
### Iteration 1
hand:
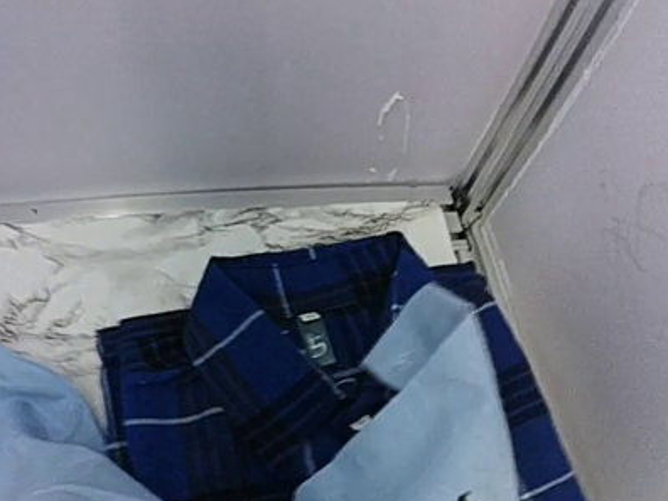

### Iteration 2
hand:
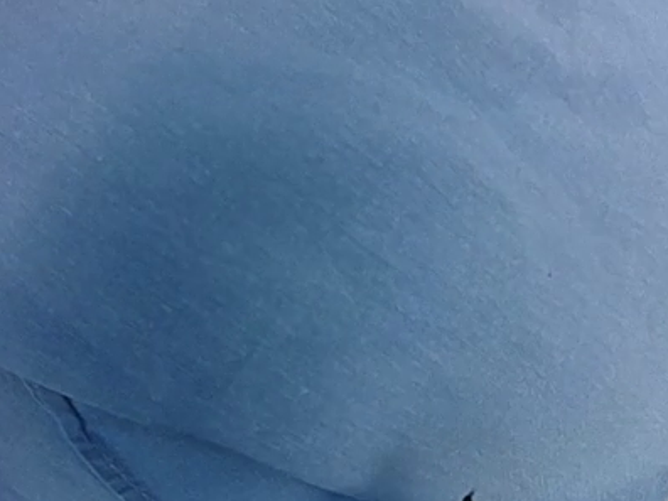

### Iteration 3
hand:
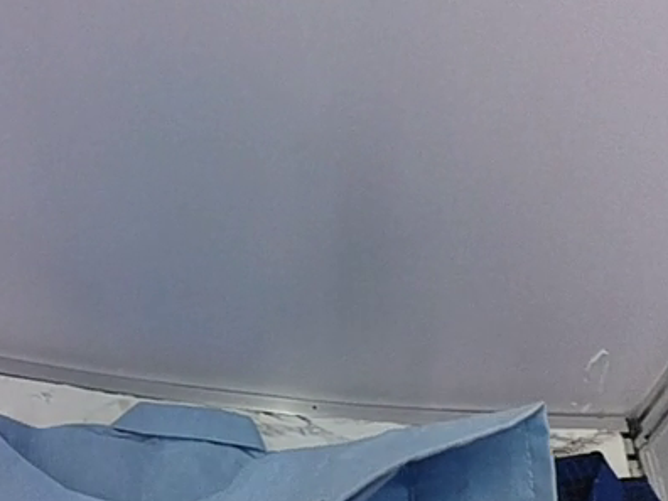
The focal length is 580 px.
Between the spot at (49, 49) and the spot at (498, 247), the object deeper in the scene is the spot at (498, 247).
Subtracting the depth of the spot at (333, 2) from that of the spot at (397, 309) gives 16 centimetres.
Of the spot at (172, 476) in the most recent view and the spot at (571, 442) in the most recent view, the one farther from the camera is the spot at (571, 442) in the most recent view.
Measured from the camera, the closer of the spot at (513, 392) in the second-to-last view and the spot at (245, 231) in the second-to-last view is the spot at (245, 231) in the second-to-last view.
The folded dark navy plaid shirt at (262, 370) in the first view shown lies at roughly 31 centimetres from the camera.
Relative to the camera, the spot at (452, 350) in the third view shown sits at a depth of 54 centimetres.
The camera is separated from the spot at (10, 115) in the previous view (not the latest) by 11 centimetres.
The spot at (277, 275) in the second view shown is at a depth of 13 centimetres.
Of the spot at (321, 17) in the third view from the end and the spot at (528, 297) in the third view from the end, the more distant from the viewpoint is the spot at (528, 297) in the third view from the end.
